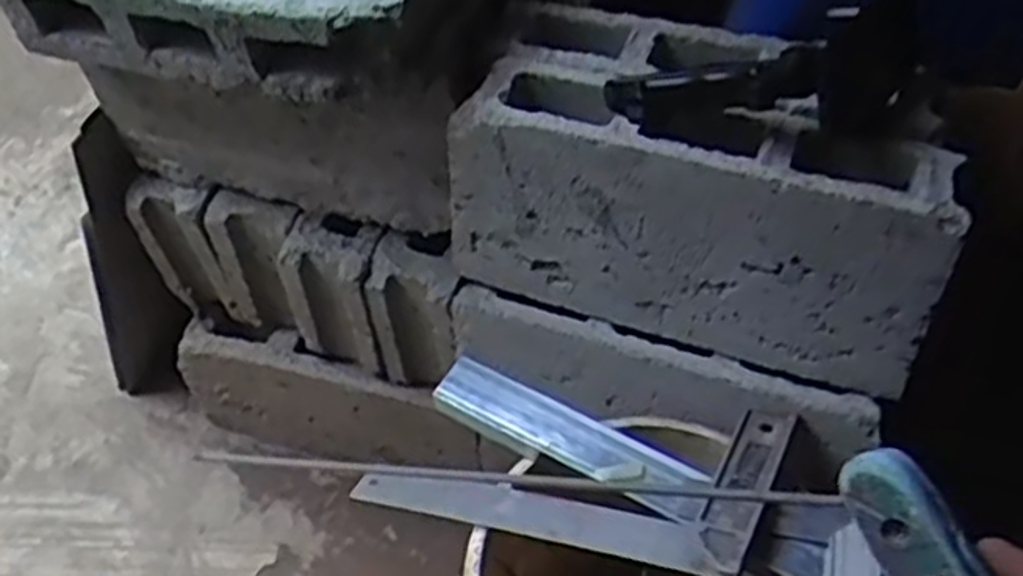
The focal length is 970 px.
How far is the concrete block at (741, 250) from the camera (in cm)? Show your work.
Opposite edges: (449, 143), (952, 270)
True span: about 43.5 cm
Apparent span = sqrt((952 - 449)^2 + (270 - 143)^2) = 519 px
Distance = focal length * true span / apparent span = 970 * 43.5 / 519 = 81.3 cm
